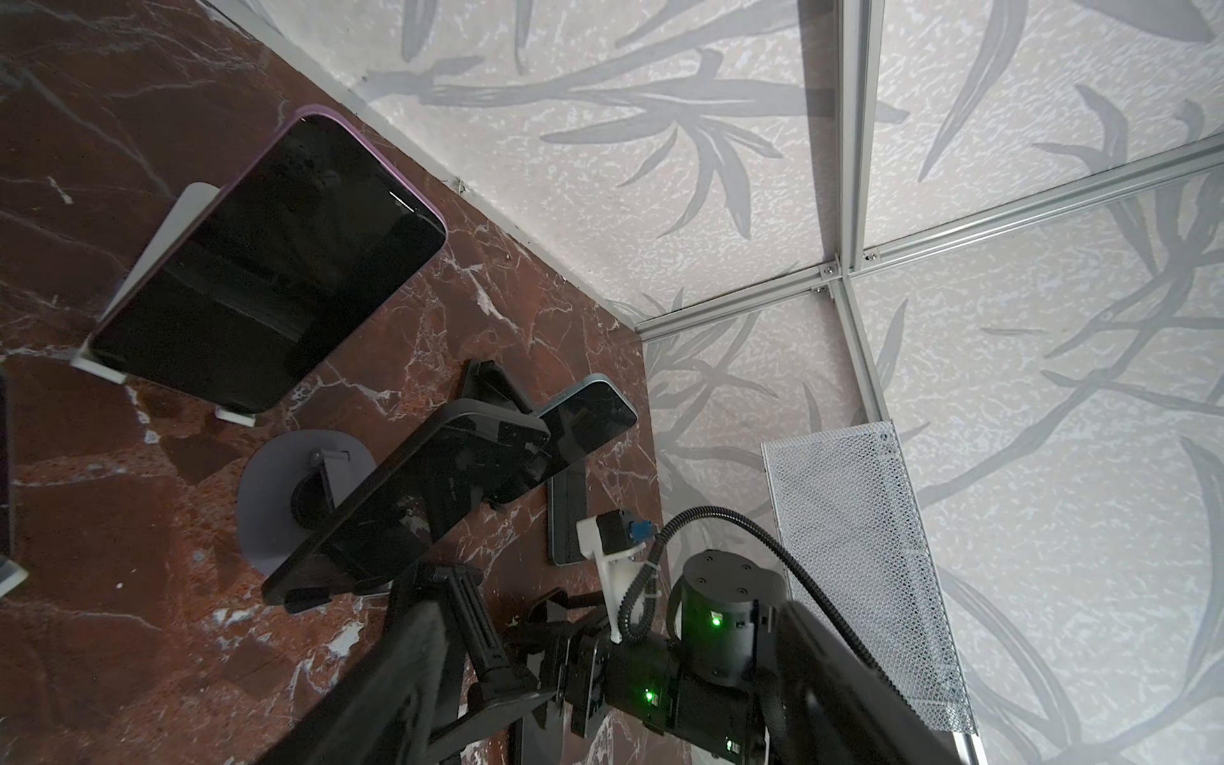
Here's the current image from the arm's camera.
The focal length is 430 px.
- If the image were rotated by four quarter turns, would the white stand at 197,189 sit on the left or right?
- Left
- A bar sliding in from the left side of the image would reach which one last, the purple phone at 312,237 or the black phone at 588,412?
- The black phone
- Where should a robot be, left or right of the white stand at 197,189, to pull it away from the side edge of the picture it's nearest?
- Right
- To push the black phone at 588,412 away from the purple phone at 312,237, should I put my hand on the right or left side of the black phone at 588,412, as seen from the camera?
- Left
- Considering only the black phone at 588,412 and the purple phone at 312,237, is the black phone at 588,412 in the background or the foreground?
- The background
